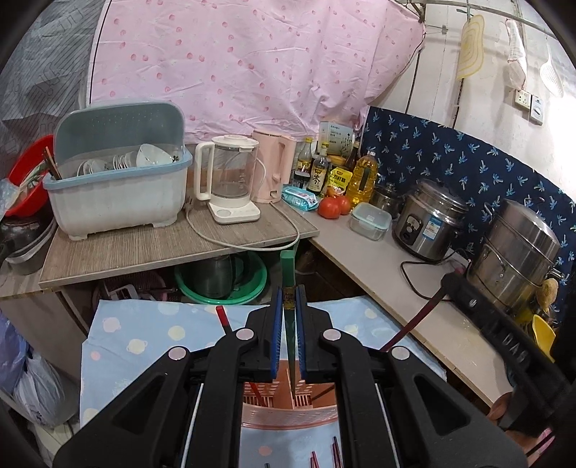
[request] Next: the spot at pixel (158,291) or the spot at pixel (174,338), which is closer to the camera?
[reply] spot at pixel (174,338)
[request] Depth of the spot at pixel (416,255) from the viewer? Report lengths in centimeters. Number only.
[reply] 71.5
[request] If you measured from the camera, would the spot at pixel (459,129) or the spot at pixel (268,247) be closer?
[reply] spot at pixel (268,247)
